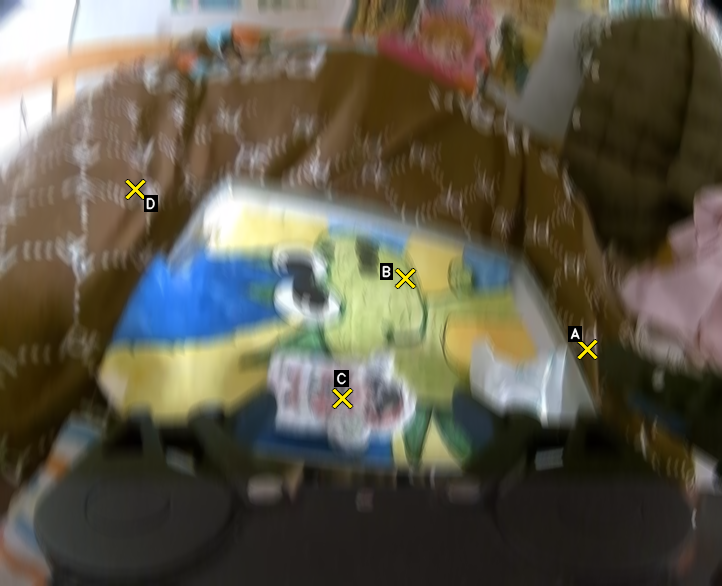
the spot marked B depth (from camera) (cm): 33
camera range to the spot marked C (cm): 21
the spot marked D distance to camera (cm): 25
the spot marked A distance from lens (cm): 28
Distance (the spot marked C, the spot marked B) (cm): 16
